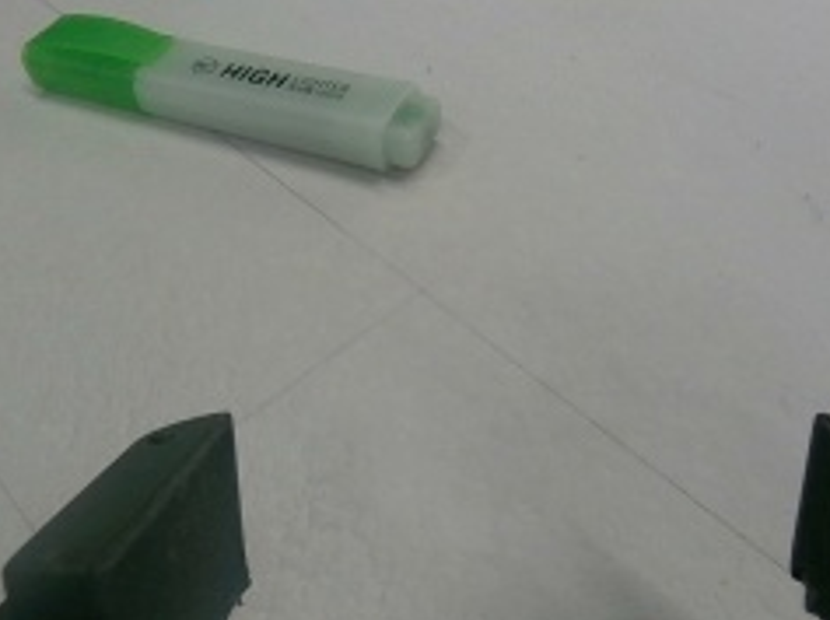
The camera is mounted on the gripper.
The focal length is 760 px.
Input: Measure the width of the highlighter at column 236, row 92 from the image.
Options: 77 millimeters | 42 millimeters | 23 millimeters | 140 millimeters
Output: 23 millimeters
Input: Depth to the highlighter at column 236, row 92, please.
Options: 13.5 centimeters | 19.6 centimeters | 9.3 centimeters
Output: 19.6 centimeters
